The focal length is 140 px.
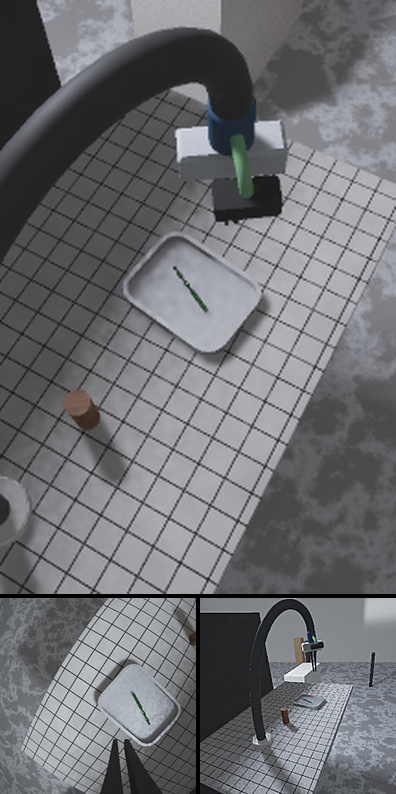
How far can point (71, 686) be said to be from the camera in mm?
347

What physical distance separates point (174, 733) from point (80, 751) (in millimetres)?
262

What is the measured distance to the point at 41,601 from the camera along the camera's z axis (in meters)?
1.227

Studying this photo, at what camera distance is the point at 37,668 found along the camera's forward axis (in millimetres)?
1302

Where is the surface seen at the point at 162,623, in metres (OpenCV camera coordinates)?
(0.168, -0.191, 0.299)

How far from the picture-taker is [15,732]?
1.424m

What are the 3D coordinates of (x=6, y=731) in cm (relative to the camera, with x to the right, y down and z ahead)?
(-116.8, 45.6, 144.8)

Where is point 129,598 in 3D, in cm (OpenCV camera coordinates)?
(8.1, -26.6, 30.3)

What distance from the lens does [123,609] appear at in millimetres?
309

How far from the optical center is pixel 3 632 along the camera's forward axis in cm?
132.9

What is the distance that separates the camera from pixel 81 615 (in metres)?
1.189

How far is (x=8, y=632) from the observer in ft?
4.326

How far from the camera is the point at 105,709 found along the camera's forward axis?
338mm
